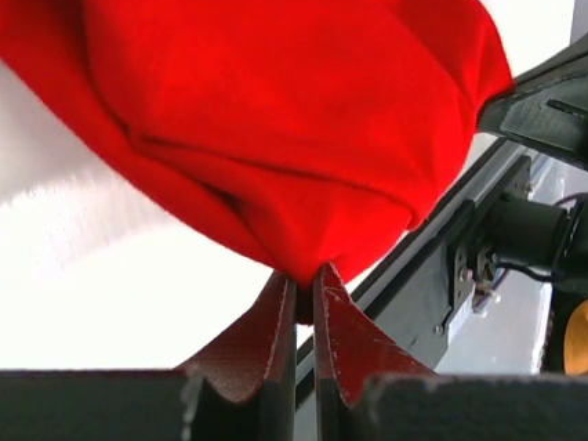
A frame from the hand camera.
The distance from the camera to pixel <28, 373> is 3.5 cm.
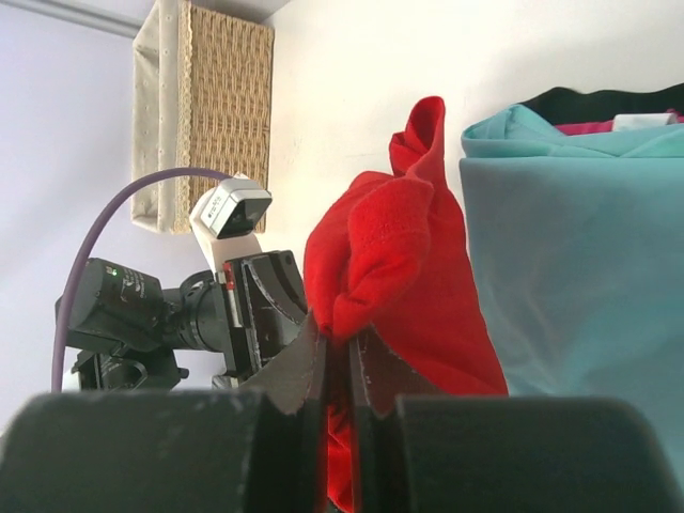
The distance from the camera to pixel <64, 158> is 75.8 cm.
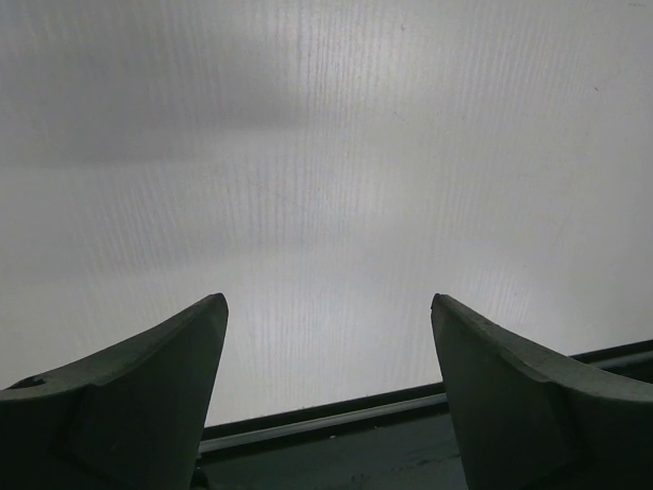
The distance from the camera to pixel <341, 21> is 18.6 cm.
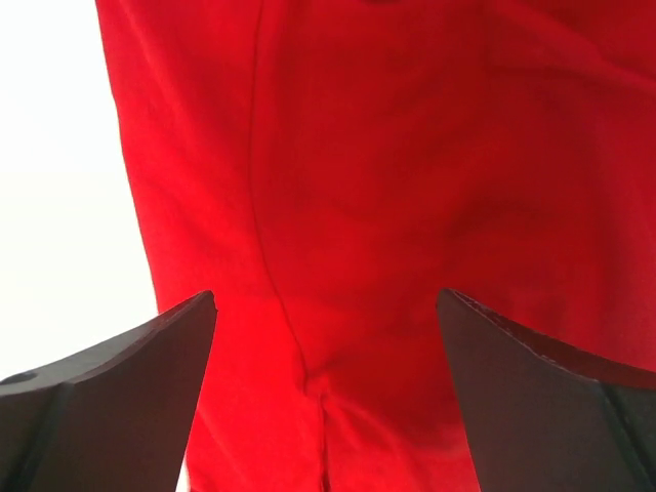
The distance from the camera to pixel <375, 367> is 19.9 cm.
